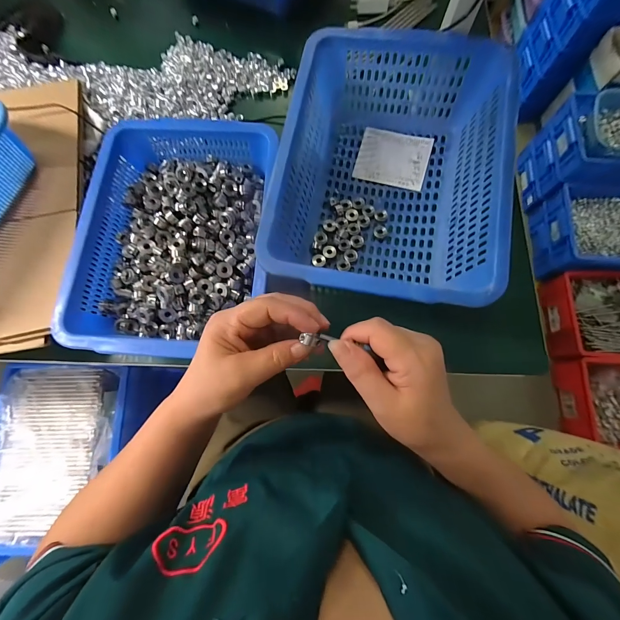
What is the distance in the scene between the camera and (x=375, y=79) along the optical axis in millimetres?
435

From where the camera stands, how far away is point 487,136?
1.246 feet

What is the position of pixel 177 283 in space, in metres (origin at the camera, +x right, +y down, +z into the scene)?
(-0.158, -0.031, 0.355)

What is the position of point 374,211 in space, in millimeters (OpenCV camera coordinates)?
(99, -151, 455)

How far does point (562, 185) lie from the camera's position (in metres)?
1.164

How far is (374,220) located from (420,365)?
30.7cm

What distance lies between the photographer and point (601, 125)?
3.690 feet

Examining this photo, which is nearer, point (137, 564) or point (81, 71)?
point (137, 564)

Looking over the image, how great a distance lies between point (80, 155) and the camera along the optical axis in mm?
444

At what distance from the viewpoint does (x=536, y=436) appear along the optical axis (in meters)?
0.857

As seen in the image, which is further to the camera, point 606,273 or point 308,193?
point 606,273

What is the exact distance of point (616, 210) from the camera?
3.884ft

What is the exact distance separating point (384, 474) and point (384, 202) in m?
0.379

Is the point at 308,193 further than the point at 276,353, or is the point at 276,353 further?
the point at 308,193

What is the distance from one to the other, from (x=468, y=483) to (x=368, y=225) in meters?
0.343

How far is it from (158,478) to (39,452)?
693 millimetres

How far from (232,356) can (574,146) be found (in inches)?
59.44

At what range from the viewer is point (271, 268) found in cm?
33.5

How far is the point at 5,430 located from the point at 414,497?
3.038 ft

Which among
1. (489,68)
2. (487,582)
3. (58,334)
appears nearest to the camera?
(487,582)

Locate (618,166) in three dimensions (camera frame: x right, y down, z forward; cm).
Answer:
(118.1, -54.9, 113.9)

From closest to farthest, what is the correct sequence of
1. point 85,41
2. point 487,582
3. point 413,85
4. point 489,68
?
point 487,582
point 489,68
point 413,85
point 85,41

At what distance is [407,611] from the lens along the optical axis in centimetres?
14.8
